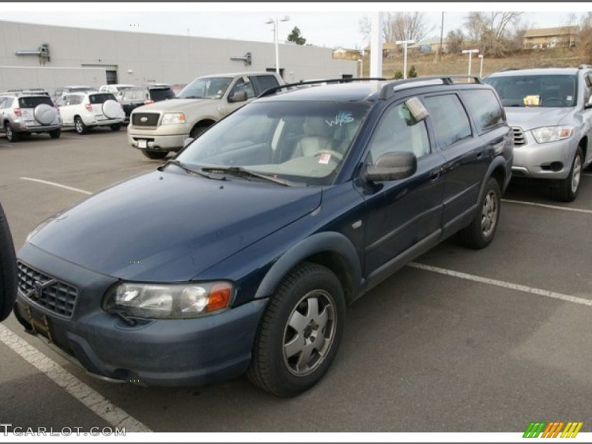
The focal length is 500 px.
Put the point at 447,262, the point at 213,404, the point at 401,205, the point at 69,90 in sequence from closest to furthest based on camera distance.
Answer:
the point at 213,404 → the point at 401,205 → the point at 447,262 → the point at 69,90

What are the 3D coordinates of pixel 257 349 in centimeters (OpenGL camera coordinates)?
(-20, -67, -260)

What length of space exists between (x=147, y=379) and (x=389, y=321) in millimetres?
2015

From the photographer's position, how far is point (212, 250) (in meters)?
2.52

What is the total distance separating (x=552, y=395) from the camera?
287 centimetres

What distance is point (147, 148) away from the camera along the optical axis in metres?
11.3

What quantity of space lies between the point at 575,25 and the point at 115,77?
65.0 metres

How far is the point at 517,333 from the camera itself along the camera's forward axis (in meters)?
3.57

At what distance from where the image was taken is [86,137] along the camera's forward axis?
1964 cm

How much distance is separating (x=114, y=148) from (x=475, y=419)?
1498 centimetres

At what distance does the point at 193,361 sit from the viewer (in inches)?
93.4

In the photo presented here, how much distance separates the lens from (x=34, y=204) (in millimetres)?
7851

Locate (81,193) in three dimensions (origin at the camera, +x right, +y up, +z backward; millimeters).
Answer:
(-3709, 484, -8507)

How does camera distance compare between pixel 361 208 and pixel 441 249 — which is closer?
pixel 361 208

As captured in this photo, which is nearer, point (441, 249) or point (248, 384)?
point (248, 384)

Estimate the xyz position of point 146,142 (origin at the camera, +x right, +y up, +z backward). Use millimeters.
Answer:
(-3377, 1795, -11169)

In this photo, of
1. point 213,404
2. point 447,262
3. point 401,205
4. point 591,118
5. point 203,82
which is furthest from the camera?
point 203,82

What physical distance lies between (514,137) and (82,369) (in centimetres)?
638

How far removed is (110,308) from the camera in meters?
2.42

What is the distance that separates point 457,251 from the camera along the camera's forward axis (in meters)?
5.25

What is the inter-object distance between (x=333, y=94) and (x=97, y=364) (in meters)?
2.64

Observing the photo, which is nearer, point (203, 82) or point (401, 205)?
point (401, 205)

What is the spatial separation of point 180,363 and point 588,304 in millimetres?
3347
